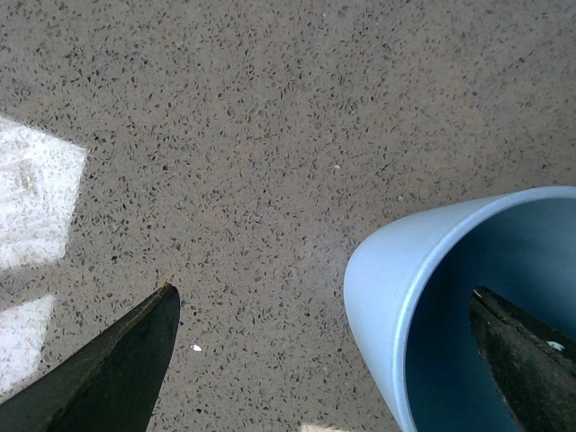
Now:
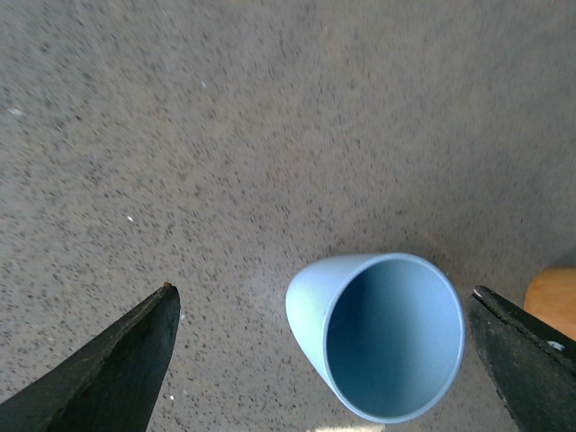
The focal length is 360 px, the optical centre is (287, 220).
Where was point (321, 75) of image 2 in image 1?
out of view
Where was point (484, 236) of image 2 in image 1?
out of view
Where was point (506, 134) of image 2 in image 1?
out of view
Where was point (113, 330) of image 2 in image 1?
on the gripper
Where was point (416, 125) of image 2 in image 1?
out of view
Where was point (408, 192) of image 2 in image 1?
out of view
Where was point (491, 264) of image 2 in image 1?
out of view
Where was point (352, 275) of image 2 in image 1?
moved
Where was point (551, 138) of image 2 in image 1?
out of view
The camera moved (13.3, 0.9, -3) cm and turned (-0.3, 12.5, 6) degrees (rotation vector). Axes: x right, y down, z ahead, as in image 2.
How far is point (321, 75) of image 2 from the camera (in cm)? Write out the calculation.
Match in image 1: out of view, so can't triangulate
Depth ≈ 26.9 cm
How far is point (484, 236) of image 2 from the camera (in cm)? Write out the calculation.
Match in image 1: out of view, so can't triangulate
Depth ≈ 30.3 cm
